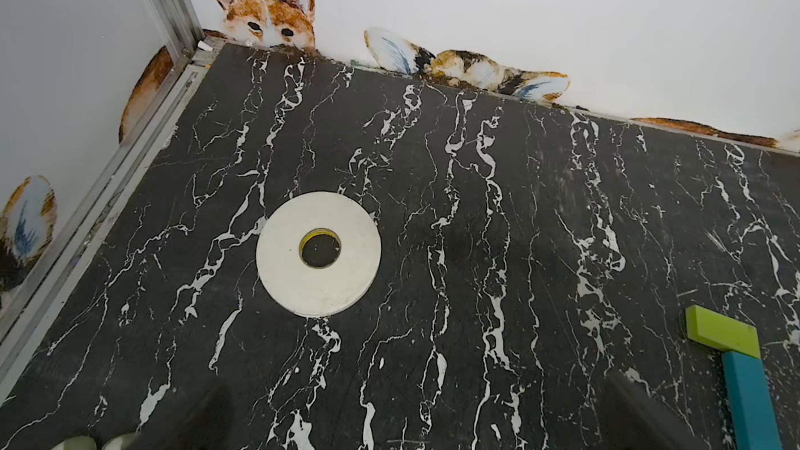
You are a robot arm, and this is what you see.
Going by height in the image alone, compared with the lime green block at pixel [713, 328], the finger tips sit lower.
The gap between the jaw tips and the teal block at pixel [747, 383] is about 407 millimeters.
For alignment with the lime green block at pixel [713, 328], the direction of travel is right.
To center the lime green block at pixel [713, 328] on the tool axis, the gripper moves 290 millimeters to the right and 200 millimeters down.
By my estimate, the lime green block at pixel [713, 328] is 370 millimeters from the camera.
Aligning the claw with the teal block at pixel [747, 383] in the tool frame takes 300 millimeters to the right and 220 millimeters down.
